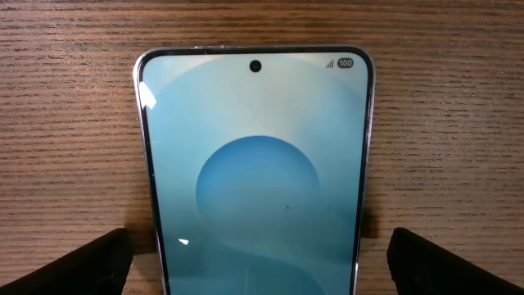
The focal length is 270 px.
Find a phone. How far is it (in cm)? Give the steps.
Location: (255, 113)
Endpoints: (147, 170), (365, 170)
Span in the image = 365 - 147 = 218 px
Actual span: about 7.1 cm
Distance = focal length * actual span / span in the image = 270 * 7.1 / 218 = 8.8 cm
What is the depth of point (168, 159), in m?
0.084
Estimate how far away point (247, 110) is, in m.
0.080
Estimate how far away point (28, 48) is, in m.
0.081
